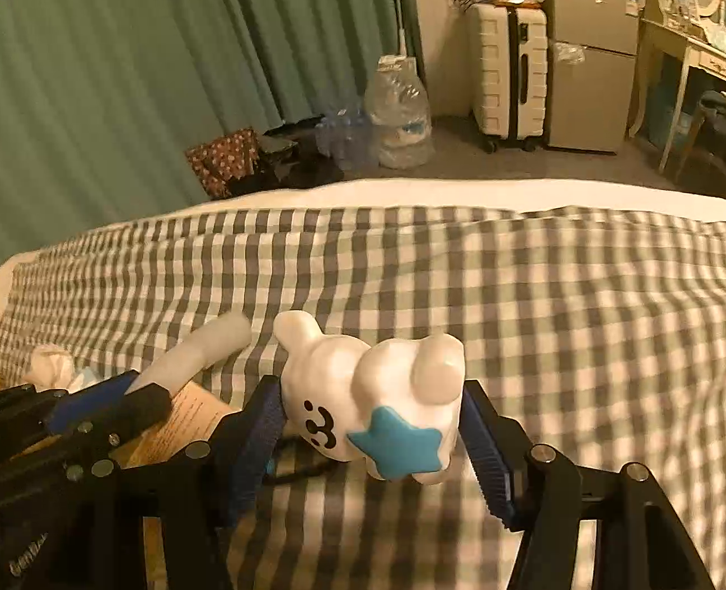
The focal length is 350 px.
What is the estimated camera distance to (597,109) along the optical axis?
0.986 m

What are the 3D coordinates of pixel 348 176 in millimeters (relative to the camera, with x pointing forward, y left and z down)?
(1292, 58, -462)

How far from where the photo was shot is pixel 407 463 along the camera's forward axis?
8.5 cm

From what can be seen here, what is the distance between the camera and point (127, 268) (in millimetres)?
245

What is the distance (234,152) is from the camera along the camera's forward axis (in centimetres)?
133.1

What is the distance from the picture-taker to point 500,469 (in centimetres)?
6.9

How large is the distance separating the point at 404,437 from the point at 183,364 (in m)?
0.120

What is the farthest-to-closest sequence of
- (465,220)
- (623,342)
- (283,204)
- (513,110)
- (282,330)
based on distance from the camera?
(513,110) → (283,204) → (465,220) → (623,342) → (282,330)

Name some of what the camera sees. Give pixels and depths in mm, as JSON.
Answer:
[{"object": "cylinder", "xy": [198, 352], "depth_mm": 159}, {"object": "blue star", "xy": [402, 446], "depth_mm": 84}]

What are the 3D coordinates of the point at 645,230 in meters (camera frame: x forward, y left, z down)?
(0.153, -0.170, -0.039)

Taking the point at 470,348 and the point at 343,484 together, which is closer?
the point at 343,484

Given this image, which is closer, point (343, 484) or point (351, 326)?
point (343, 484)

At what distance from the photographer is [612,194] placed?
0.194 metres

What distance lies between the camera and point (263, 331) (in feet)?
0.641

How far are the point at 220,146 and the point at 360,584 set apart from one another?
155.4 cm

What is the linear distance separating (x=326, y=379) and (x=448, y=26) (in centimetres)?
166.3

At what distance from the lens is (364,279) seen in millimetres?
194

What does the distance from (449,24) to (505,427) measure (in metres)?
1.671
